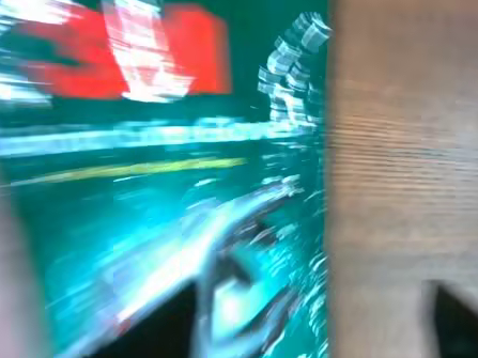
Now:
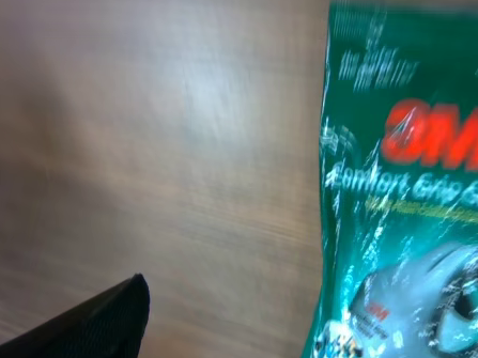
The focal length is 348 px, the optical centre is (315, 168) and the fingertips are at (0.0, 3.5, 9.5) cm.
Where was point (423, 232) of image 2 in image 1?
[158, 196]
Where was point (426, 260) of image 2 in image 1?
[174, 230]
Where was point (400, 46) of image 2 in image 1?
out of view
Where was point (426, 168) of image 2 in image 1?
[127, 102]
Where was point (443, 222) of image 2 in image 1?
[180, 178]
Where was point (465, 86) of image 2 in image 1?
out of view
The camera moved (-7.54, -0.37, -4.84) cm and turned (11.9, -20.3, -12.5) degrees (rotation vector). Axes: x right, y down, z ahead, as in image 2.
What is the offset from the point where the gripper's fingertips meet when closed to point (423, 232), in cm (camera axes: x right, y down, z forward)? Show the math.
Match in image 1: (158, 196)
Lens distortion: small
Without the rotation = (158, 196) rotated by (-11.9, 20.3, 12.5) degrees = (278, 245)
Shift in x = 278 - 423 = -145 px
Pixels from centre = 278 - 315 = -37 px
Depth = (focal length · move right - pixels from centre · move ahead) / shift = (348 · (-7.54) - (-37) · (-4.84)) / (-145) = (-2623.92 - 179.08) / (-145) = -2803 / (-145) = 19.3 cm
Right of the camera = (x - centre x) · depth / focal length = (423 - 315) · 19.3 / 348 = 6.0 cm
Down from the camera = (y - centre y) · depth / focal length = (232 - 168) · 19.3 / 348 = 3.5 cm
From the fingertips = (right, down, depth) - fingertips = (6.0, 3.5, 19.3) - (0.0, 3.5, 9.5) = (6.0, 0.0, 9.8) cm
Between the fingers? no
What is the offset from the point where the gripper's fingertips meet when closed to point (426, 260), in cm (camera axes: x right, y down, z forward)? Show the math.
Match in image 1: (174, 230)
Lens distortion: small
Without the rotation = (174, 230) rotated by (-11.9, 20.3, 12.5) degrees = (283, 282)
Shift in x = 283 - 426 = -143 px
Pixels from centre = 283 - 315 = -32 px
Depth = (focal length · move right - pixels from centre · move ahead) / shift = (348 · (-7.54) - (-32) · (-4.84)) / (-143) = (-2623.92 - 154.88) / (-143) = -2778.8 / (-143) = 19.4 cm
Right of the camera = (x - centre x) · depth / focal length = (426 - 315) · 19.4 / 348 = 6.2 cm
Down from the camera = (y - centre y) · depth / focal length = (260 - 168) · 19.4 / 348 = 5.1 cm
From the fingertips = (right, down, depth) - fingertips = (6.2, 5.1, 19.4) - (0.0, 3.5, 9.5) = (6.2, 1.6, 9.9) cm
Between the fingers? no
